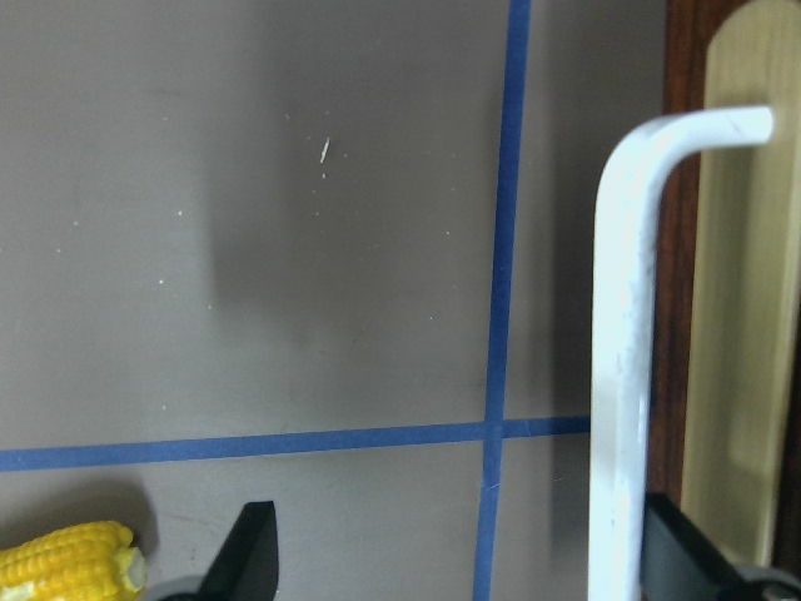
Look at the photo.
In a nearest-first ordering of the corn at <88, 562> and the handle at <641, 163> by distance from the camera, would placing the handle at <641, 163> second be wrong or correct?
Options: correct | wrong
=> wrong
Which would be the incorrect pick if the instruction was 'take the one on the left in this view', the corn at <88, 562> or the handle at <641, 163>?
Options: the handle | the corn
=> the handle
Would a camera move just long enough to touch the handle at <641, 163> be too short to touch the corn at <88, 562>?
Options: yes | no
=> yes
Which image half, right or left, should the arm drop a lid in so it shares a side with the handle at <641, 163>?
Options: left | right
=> right
